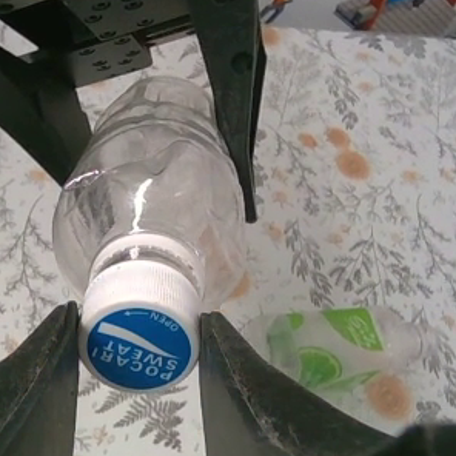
Hey, how wide's the cap @ 142,313 in centimetres? Number only.

2.7

Range to the cap @ 142,313 in centimetres? Number only.

13.7

